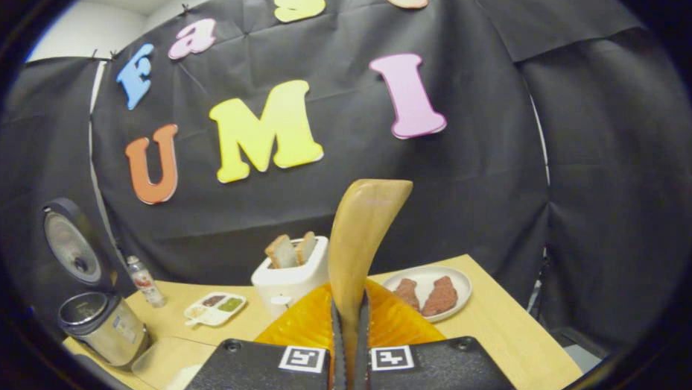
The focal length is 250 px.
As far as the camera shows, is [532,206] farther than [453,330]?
Yes

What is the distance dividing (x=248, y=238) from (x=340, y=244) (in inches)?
27.41

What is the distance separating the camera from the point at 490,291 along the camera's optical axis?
0.407 m

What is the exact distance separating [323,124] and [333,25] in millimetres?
443

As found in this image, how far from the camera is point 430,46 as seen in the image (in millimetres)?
598

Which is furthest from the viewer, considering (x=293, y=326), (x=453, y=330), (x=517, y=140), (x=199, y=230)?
(x=199, y=230)

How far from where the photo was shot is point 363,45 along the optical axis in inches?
25.17

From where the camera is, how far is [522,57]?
51.5 cm

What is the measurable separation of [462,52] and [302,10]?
61.9cm

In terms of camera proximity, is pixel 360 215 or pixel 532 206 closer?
pixel 360 215

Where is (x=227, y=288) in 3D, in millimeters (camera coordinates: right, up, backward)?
(-374, -338, -641)

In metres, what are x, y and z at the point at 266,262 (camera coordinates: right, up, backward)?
(-0.163, -0.157, -0.456)

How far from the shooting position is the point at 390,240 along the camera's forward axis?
701 millimetres

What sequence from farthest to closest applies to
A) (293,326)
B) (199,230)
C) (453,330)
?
(199,230), (453,330), (293,326)

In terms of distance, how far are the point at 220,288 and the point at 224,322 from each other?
8.65 inches

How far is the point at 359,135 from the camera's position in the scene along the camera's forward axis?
667mm

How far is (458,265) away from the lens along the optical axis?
556 millimetres

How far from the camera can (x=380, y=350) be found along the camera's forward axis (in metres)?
0.066

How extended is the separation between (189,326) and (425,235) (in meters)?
0.728

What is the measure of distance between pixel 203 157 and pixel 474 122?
87.8cm

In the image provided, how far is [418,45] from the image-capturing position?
0.605 meters

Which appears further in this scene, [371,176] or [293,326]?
[371,176]

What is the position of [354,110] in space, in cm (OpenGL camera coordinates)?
(2.4, 27.9, -66.3)
